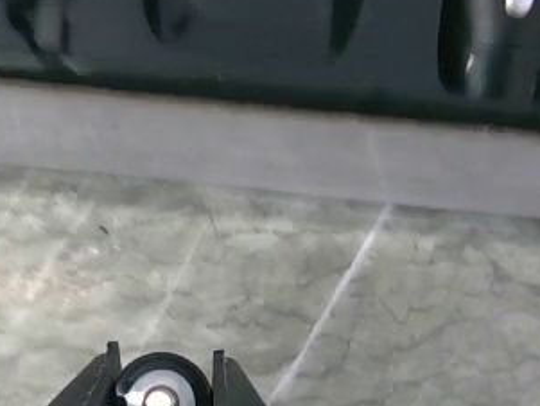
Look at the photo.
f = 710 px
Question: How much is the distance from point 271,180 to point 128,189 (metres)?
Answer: 0.04 m

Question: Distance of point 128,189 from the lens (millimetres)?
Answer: 204 mm

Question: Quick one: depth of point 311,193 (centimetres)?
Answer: 21 cm

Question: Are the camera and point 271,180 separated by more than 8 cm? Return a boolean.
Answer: true

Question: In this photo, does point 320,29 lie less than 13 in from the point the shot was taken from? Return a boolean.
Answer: true

